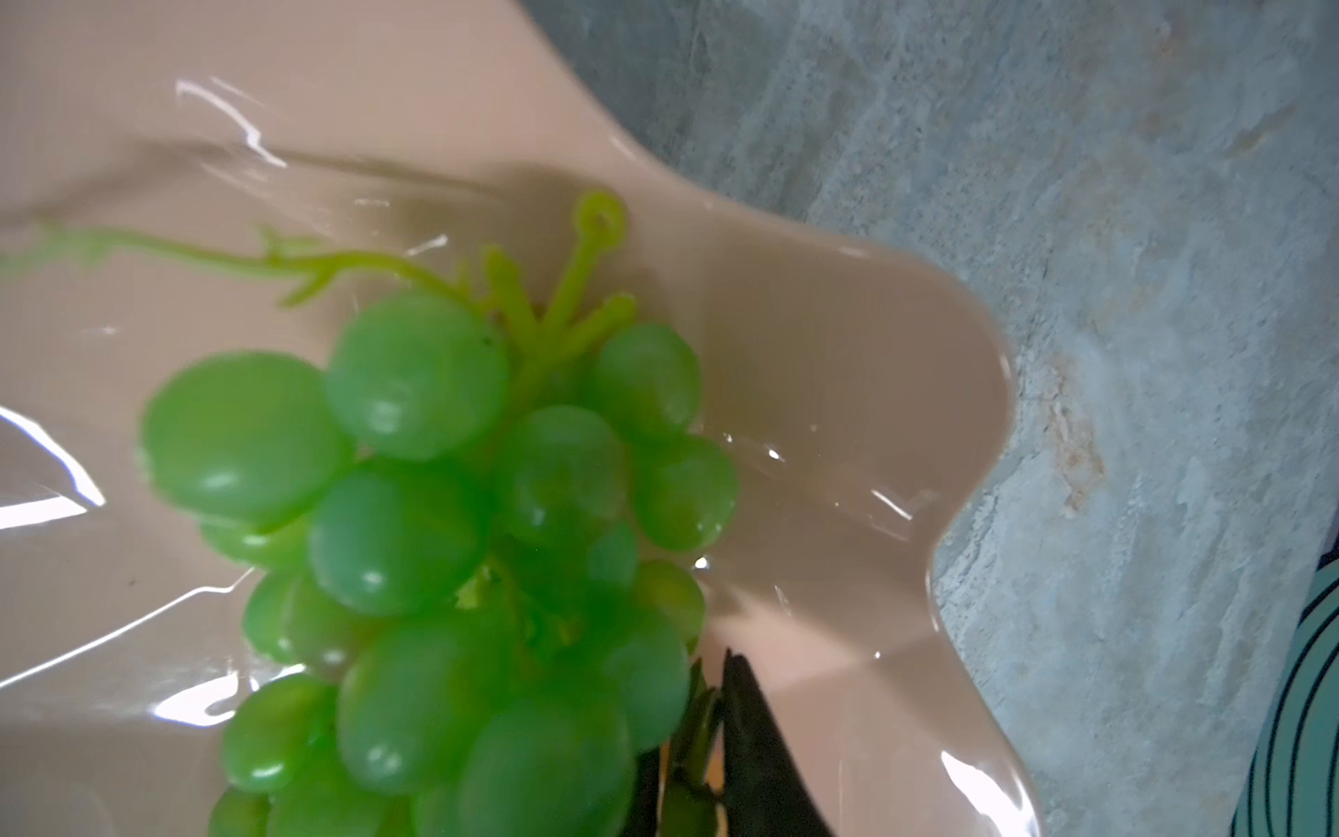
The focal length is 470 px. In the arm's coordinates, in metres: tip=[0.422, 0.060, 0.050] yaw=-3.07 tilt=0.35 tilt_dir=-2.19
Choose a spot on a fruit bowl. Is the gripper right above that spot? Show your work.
Fruit bowl: pixel (178, 161)
Where the gripper would land: (684, 682)
Offset right in the image ≈ -0.070 m
Offset up in the image ≈ 0.085 m
Image right, in the arm's axes = (cos(yaw), sin(yaw)) = (cos(-3.07), sin(-3.07)) = (-0.997, -0.072)
Image up, in the arm's axes = (-sin(yaw), cos(yaw)) = (0.072, -0.997)
Move = offset right × image right + offset up × image up = -0.070 × (-0.997, -0.072) + 0.085 × (0.072, -0.997) = (0.076, -0.080) m
Target = tip + move = (0.422, 0.060) + (0.076, -0.080) = (0.498, -0.020) m
Length of the move = √(0.076² + (-0.080)²) = 0.110 m
Lined up (within 0.02 m)? 0.110 ≥ 0.02, so no
